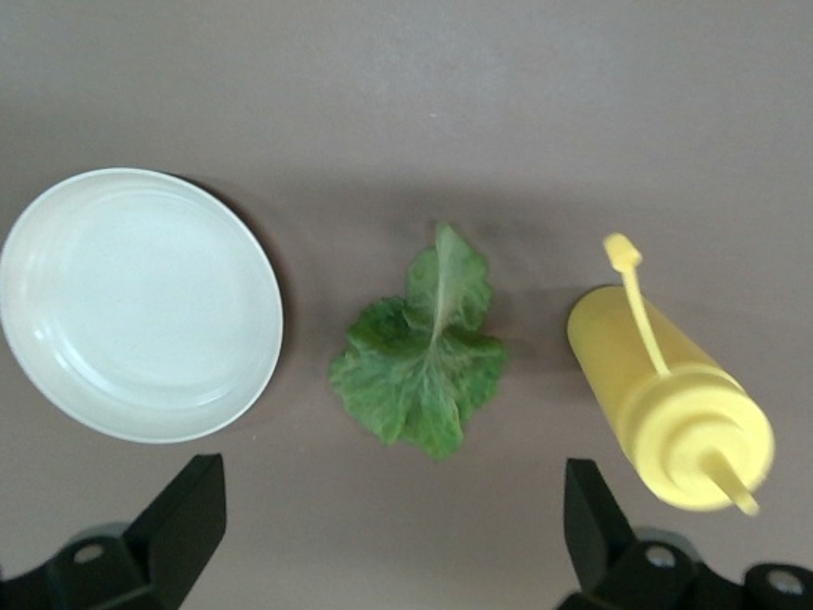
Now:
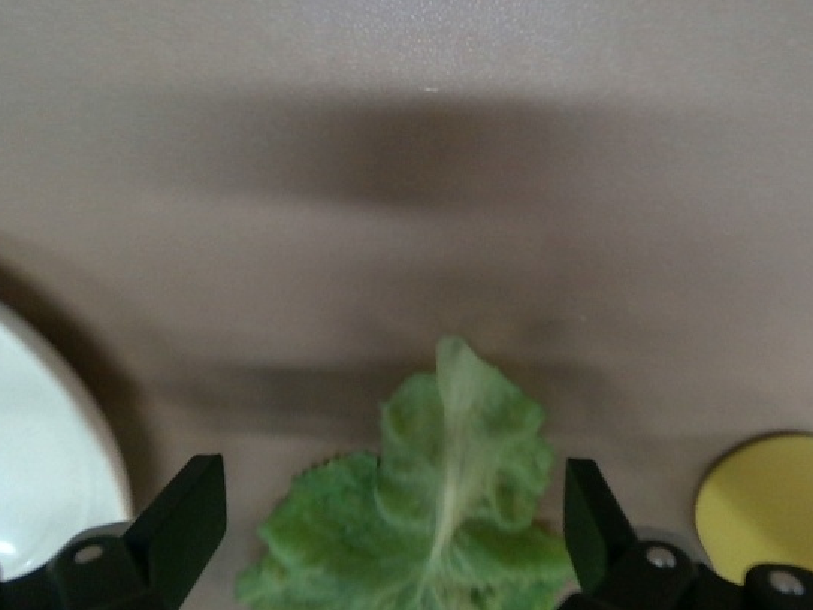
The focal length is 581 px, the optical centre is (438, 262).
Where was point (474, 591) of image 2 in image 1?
[452, 375]
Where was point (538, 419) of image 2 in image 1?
[483, 268]
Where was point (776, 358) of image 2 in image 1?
[599, 243]
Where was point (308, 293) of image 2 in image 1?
[373, 211]
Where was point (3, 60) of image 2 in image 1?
[240, 101]
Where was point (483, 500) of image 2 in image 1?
[457, 311]
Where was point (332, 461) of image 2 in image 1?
[380, 301]
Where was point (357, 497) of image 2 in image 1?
[393, 321]
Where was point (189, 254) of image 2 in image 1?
[317, 191]
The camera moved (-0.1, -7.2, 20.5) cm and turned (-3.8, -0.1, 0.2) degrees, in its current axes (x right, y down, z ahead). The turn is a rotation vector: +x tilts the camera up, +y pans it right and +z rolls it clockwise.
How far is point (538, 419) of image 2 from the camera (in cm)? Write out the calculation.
In image 1: (483, 268)
Lens distortion: small
Corrected for the turn = (483, 268) rotated by (3.8, 0.1, -0.2) degrees = (484, 229)
Shift in y = 229 - 419 = -190 px
Pixels from centre = 229 - 262 = -33 px
Depth = (focal length * move down - pixels from centre * move ahead) / shift = (581 * (-7.2) - (-33) * 20.5) / (-190) = (-4183.2 - (-676.5)) / (-190) = -3506.7 / (-190) = 18.5 cm
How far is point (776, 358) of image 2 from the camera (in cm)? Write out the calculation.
In image 1: (599, 243)
Lens distortion: small
Corrected for the turn = (599, 243) rotated by (3.8, 0.1, -0.2) degrees = (601, 204)
Shift in x = 601 - 776 = -175 px
Pixels from centre = 601 - 438 = 163 px
Depth = (focal length * move right - pixels from centre * move ahead) / shift = (581 * (-0.1) - 163 * 20.5) / (-175) = (-58.1 - 3341.5) / (-175) = -3399.6 / (-175) = 19.4 cm
